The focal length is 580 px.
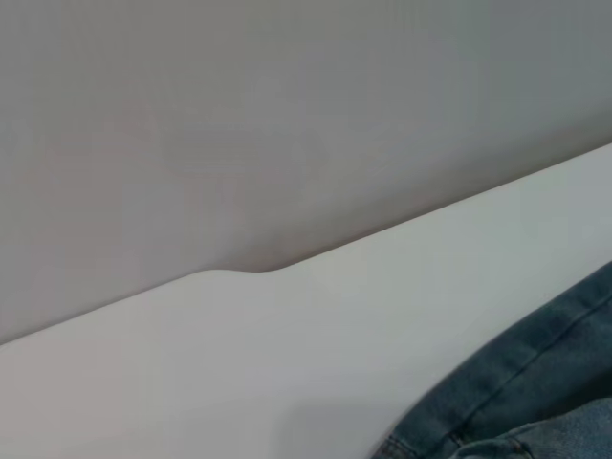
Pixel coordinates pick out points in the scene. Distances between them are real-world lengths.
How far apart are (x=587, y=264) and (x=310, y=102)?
194 millimetres

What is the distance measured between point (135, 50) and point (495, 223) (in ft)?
0.811

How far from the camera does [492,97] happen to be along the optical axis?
0.393 meters

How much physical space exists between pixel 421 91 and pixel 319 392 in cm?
19.4

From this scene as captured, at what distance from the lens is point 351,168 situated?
1.285 ft

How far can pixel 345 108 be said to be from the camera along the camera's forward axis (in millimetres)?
354

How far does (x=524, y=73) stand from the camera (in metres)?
0.388

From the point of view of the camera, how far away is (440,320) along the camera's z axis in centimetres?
34.0

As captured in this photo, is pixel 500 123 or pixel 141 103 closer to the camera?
pixel 141 103

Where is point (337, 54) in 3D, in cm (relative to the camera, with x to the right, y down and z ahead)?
(2.1, -9.9, 32.5)

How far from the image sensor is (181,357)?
13.62 inches

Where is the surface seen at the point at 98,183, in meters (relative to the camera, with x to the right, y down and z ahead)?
(-0.111, -0.028, 0.326)

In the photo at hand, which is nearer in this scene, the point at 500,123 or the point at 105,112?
the point at 105,112

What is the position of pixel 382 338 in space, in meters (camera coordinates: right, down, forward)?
(0.048, 0.061, 0.337)

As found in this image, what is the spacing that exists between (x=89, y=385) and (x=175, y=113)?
0.544ft

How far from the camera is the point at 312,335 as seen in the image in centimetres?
34.4

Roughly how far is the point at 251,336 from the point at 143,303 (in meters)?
0.079

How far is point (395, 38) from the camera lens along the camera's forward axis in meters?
0.332

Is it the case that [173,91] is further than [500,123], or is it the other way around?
[500,123]

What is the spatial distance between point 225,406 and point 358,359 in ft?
0.256

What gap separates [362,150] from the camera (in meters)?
0.383
